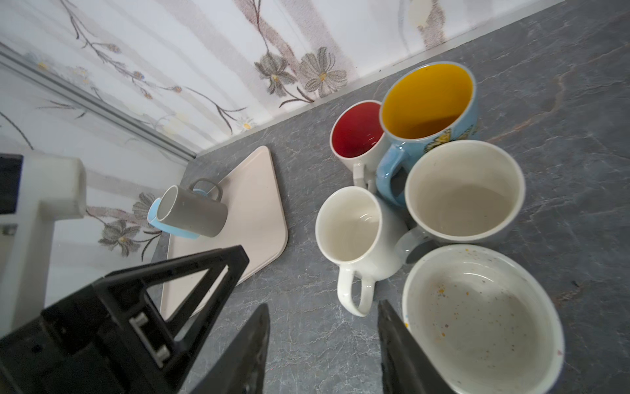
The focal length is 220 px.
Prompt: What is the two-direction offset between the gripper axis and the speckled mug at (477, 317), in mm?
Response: 155 right; 117 down

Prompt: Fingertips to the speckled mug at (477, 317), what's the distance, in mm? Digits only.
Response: 209

